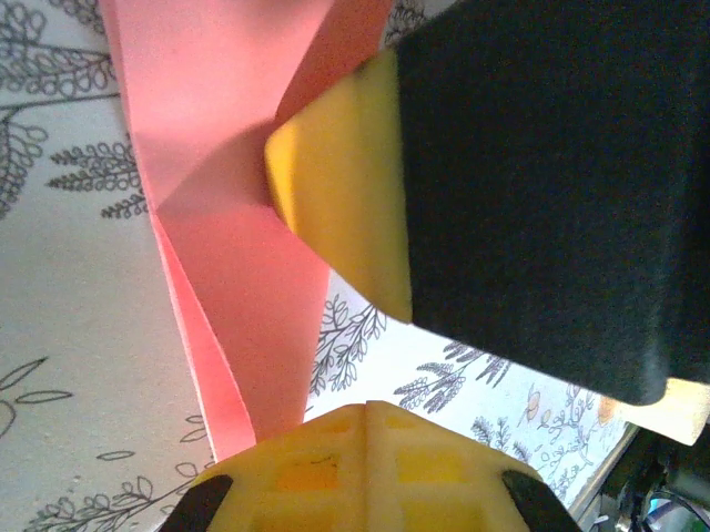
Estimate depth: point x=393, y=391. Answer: 12.4 cm.
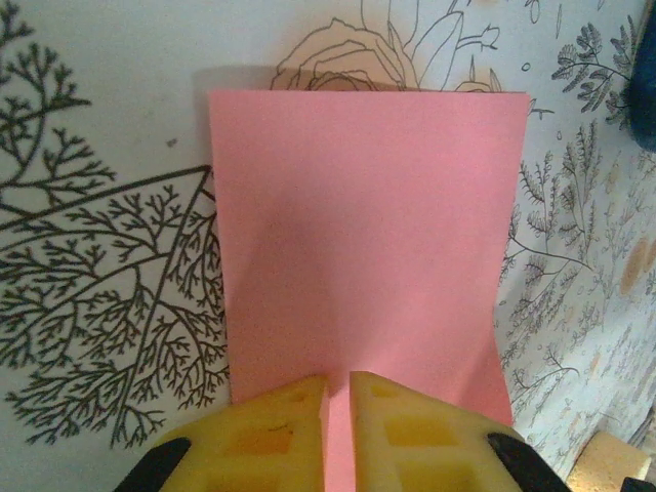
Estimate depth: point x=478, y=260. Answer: 12.2 cm.
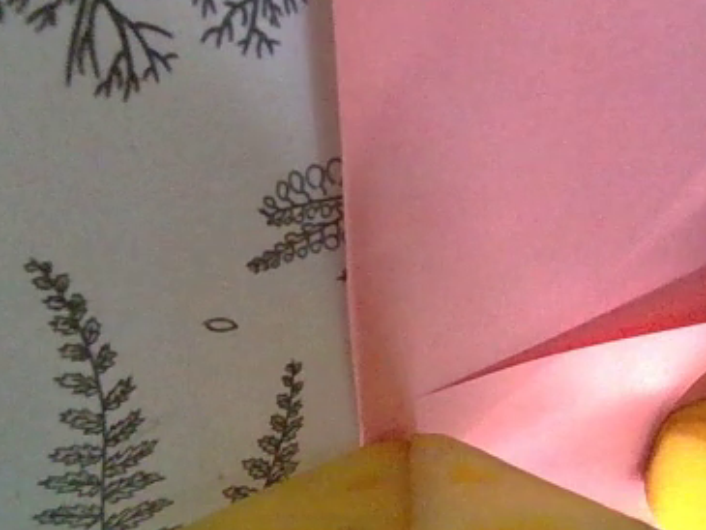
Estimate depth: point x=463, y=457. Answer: 8.5 cm.
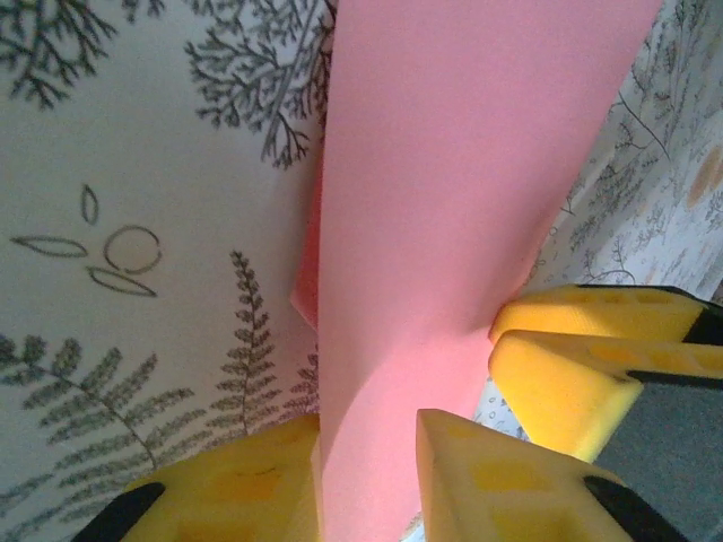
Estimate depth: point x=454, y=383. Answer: 14.9 cm.
